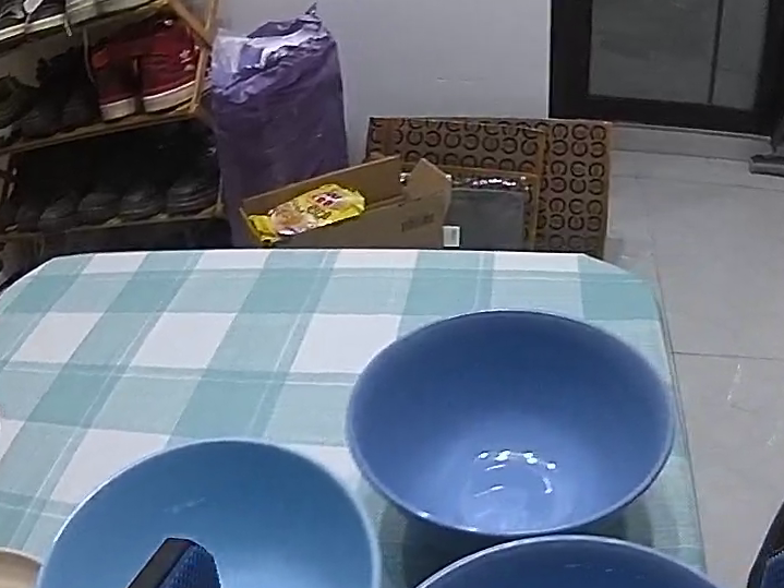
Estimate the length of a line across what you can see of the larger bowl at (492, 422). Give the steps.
True size ≈ 16.9 cm
Edge pixels: (348, 423), (674, 423)
Apparent size = 674 - 348 = 326 px
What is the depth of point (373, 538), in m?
0.27
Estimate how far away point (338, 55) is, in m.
1.22
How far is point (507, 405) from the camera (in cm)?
42.2
